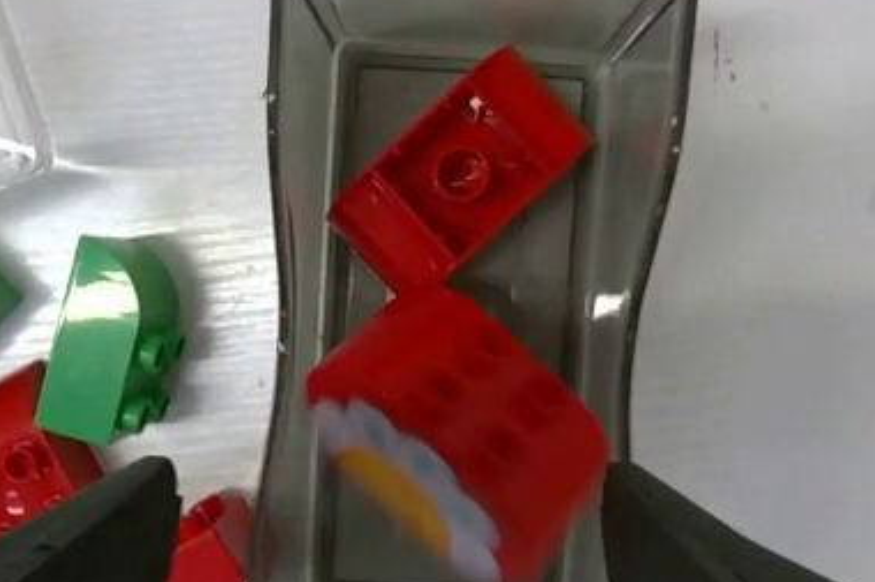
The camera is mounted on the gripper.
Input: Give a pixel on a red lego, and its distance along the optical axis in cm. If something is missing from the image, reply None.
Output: (459, 166), 21.1 cm
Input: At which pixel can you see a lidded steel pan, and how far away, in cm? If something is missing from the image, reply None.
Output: None
